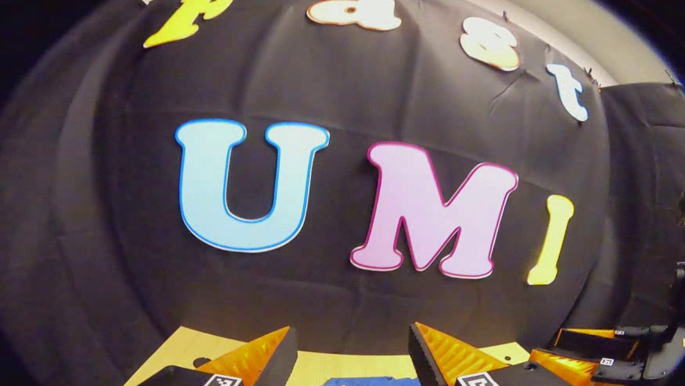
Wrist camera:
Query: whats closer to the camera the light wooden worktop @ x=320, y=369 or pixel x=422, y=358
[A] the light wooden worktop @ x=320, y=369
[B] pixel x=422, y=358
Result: B
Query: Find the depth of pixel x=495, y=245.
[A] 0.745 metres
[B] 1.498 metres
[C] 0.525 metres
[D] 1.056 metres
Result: C
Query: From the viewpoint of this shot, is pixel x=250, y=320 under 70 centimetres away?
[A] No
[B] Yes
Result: B
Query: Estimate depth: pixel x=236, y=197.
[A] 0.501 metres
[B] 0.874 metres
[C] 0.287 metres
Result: A
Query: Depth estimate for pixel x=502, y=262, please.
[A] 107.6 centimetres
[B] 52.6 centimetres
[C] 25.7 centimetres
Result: B
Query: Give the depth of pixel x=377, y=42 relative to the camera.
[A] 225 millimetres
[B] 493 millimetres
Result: B
